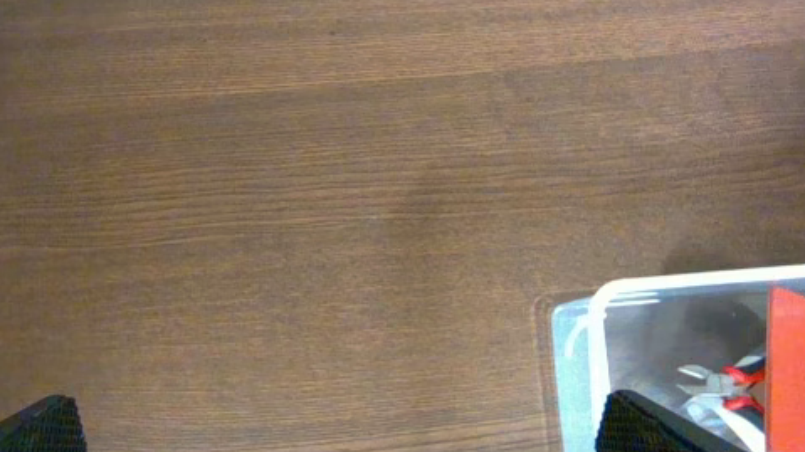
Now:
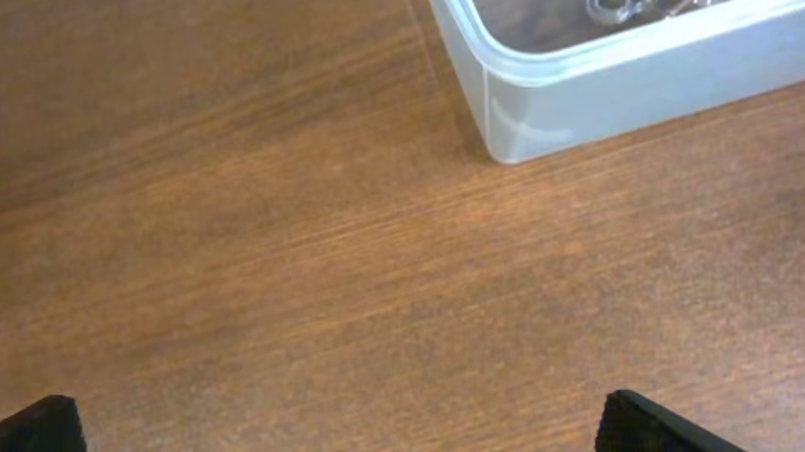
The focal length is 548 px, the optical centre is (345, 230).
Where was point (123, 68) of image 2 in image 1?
[292, 375]
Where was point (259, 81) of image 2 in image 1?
[409, 427]
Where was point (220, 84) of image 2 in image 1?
[377, 420]
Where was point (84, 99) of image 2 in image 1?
[255, 395]
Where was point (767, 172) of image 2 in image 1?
out of view
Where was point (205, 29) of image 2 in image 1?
[368, 361]
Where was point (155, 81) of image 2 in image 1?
[320, 398]
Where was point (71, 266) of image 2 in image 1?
out of view
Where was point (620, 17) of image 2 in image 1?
out of view
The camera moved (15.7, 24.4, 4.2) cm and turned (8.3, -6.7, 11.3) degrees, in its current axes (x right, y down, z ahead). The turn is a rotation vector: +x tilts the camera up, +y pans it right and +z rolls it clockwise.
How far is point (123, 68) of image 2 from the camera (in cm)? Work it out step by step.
Same point in image 1: (292, 375)
Lens distortion: small
With the camera's turn undone = (292, 375) rotated by (-8.3, 6.7, -11.3) degrees = (394, 465)
Disparity in y = 465 - 68 = 397 px
Pixels from centre = 465 - 230 = 235 px
Depth = (focal length * move down - pixels from centre * move ahead) / disparity = (548 * 24.4 - 235 * 4.2) / 397 = (13371.2 - 987) / 397 = 12384.2 / 397 = 31.2 cm
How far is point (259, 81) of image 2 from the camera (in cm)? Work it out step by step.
Same point in image 1: (409, 427)
Lens distortion: small
With the camera's turn undone = (409, 427) rotated by (-8.3, 6.7, -11.3) degrees = (531, 503)
Disparity in y = 503 - 81 = 422 px
Pixels from centre = 503 - 230 = 273 px
Depth = (focal length * move down - pixels from centre * move ahead) / disparity = (548 * 24.4 - 273 * 4.2) / 422 = (13371.2 - 1146.6) / 422 = 12224.6 / 422 = 29.0 cm
